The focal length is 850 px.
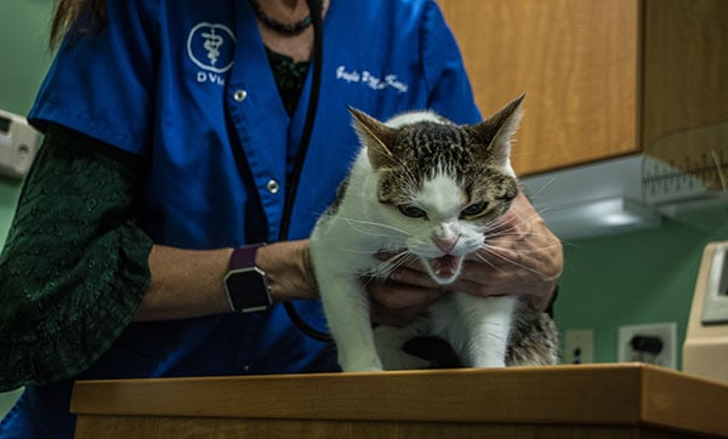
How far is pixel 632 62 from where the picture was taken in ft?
4.71

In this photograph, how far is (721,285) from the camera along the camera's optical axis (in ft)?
4.68

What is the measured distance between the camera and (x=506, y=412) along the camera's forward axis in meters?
0.51

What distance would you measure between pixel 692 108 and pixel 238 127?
34.6 inches

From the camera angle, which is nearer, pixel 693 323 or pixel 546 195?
pixel 693 323

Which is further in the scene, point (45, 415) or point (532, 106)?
point (532, 106)

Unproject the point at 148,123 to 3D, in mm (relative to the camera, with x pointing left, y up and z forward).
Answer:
(251, 113, 993)

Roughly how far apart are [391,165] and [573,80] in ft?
2.52

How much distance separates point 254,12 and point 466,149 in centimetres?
40

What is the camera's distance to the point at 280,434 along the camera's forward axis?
2.07 ft

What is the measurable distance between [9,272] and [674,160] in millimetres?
1073

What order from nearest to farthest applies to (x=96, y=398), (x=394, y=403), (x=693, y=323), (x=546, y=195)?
1. (x=394, y=403)
2. (x=96, y=398)
3. (x=693, y=323)
4. (x=546, y=195)

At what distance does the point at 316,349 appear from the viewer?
1.05m

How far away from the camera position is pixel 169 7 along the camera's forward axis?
102 centimetres

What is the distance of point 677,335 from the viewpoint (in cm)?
169

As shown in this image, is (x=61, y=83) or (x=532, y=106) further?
(x=532, y=106)

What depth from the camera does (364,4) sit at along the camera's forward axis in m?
1.16

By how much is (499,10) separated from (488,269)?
0.94 meters

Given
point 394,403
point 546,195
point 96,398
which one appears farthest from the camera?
point 546,195

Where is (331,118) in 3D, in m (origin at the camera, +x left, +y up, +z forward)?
(0.04, 0.13, 1.08)

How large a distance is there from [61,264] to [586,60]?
995 millimetres

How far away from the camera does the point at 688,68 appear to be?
1488mm

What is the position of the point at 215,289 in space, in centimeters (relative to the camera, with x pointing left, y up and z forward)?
(16, -8, 92)
